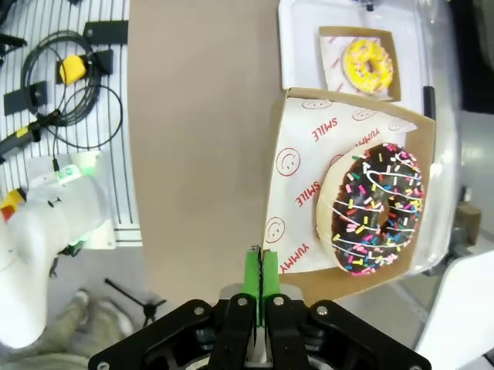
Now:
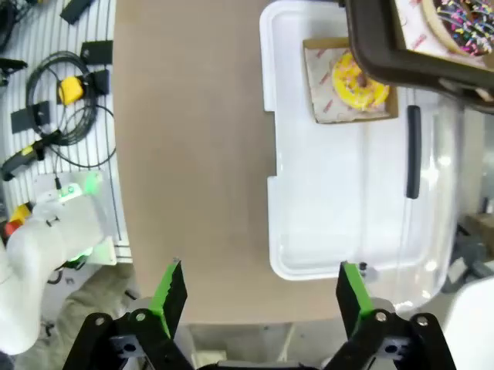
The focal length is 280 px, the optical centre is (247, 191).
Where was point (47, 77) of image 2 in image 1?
[45, 57]
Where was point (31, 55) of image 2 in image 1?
[28, 34]
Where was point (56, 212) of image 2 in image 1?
[57, 193]
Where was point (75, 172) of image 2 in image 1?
[73, 153]
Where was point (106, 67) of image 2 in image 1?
[110, 47]
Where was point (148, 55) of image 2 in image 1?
[166, 32]
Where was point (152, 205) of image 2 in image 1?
[165, 182]
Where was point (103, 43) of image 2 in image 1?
[108, 23]
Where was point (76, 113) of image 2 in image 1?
[77, 93]
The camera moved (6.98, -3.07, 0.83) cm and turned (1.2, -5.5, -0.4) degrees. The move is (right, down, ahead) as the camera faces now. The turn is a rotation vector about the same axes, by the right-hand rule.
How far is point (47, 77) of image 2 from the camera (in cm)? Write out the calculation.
Match in image 1: (45, 57)
Lens distortion: too large to triangulate
Depth by eye ≈ 53.2 cm
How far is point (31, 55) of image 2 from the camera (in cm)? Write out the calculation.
Match in image 1: (28, 34)
Lens distortion: too large to triangulate
Depth by eye ≈ 52.3 cm
